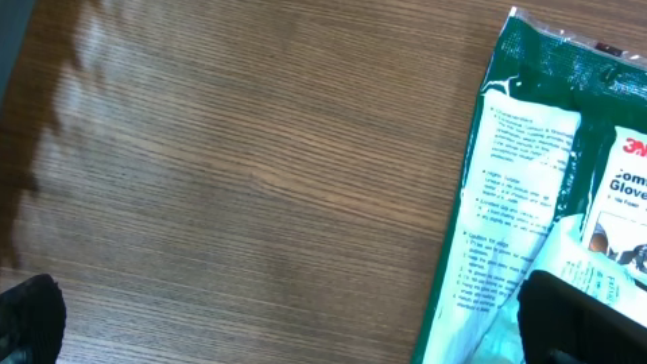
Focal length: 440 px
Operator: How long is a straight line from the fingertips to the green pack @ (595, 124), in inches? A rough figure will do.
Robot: Distance is 9 inches.
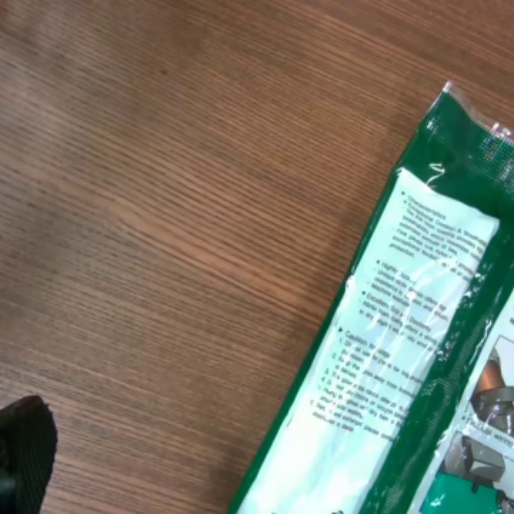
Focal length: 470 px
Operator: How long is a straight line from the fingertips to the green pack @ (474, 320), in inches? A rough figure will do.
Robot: Distance is 5 inches.
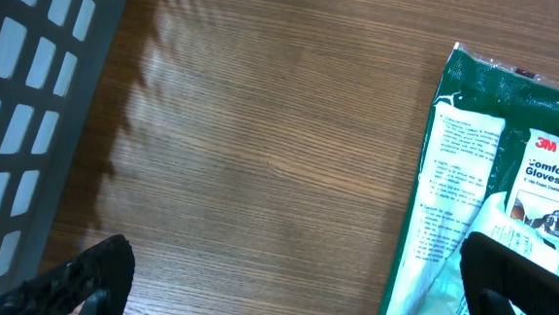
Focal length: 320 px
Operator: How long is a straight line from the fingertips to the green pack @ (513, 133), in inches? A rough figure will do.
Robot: Distance is 8 inches.
